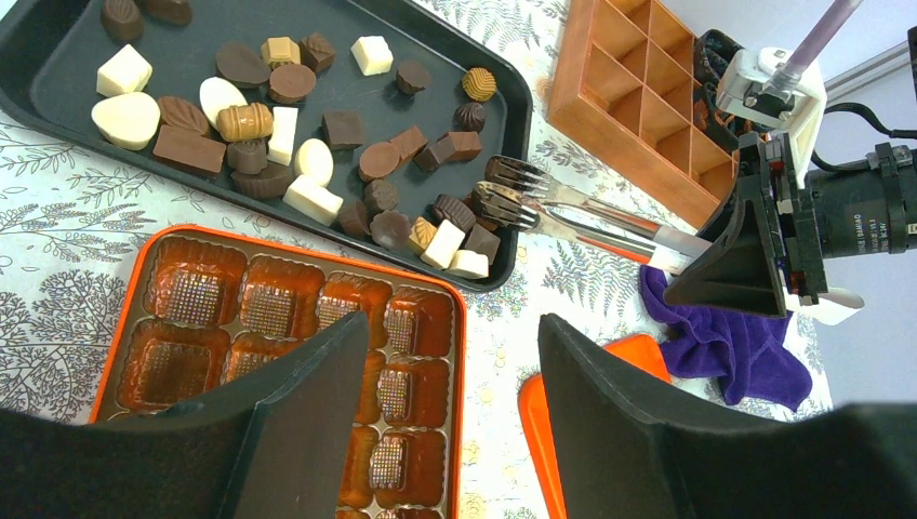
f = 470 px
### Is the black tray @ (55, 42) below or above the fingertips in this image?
Above

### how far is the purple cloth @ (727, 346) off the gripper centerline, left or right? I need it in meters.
Right: 0.278m

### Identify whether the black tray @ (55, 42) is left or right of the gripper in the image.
Left

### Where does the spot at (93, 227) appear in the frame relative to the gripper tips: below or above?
Above

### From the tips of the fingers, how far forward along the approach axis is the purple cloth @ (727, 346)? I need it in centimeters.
16.1cm

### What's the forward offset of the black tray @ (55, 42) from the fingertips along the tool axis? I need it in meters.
0.192m

